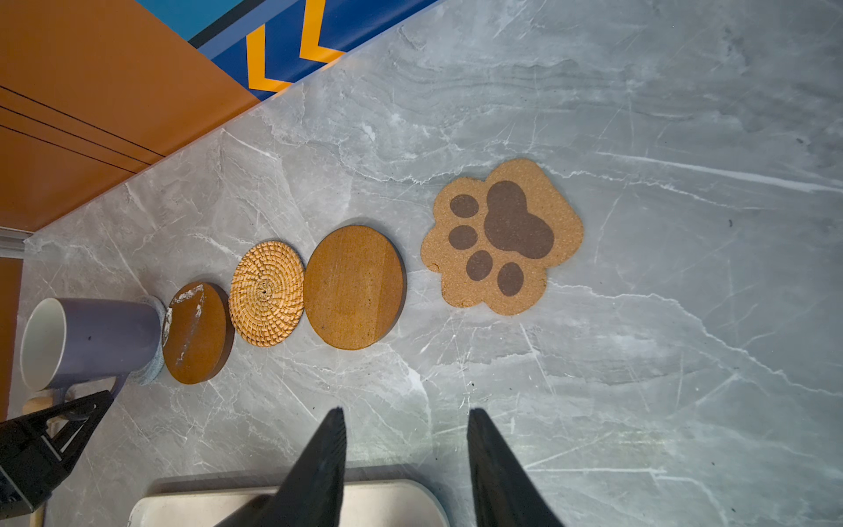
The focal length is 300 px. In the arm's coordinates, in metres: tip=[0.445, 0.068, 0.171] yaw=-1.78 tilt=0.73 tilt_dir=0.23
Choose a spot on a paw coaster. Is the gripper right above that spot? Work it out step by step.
Paw coaster: at (507, 229)
Where the gripper would land: (483, 361)
Gap right in the picture ≈ 0.025 m
Gap up in the picture ≈ 0.098 m
Picture right, in the arm's axes = (cos(yaw), sin(yaw)) = (cos(-1.78), sin(-1.78)) = (-0.208, -0.978)
Picture up, in the arm's axes = (-sin(yaw), cos(yaw)) = (0.978, -0.208)
Move = gap right * picture right + gap up * picture up = 0.025 * (-0.208, -0.978) + 0.098 * (0.978, -0.208) = (0.091, -0.045) m
New position = tip + move = (0.445, 0.068) + (0.091, -0.045) = (0.536, 0.023) m
Length of the move = sqrt(0.091^2 + (-0.045)^2) = 0.102 m
Lined up (within 0.02 m)? 0.102 >= 0.02, so no
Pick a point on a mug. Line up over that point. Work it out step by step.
Mug: at (89, 339)
Where the gripper would land: (483, 361)
Gap right in the picture ≈ -0.390 m
Gap up in the picture ≈ 0.009 m
Picture right, in the arm's axes = (cos(yaw), sin(yaw)) = (cos(-1.78), sin(-1.78)) = (-0.208, -0.978)
Picture up, in the arm's axes = (-sin(yaw), cos(yaw)) = (0.978, -0.208)
Move = gap right * picture right + gap up * picture up = -0.390 * (-0.208, -0.978) + 0.009 * (0.978, -0.208) = (0.090, 0.380) m
New position = tip + move = (0.445, 0.068) + (0.090, 0.380) = (0.535, 0.448) m
Length of the move = sqrt(0.090^2 + 0.380^2) = 0.391 m
Already lined up (within 0.02 m)? 0.391 >= 0.02, so no
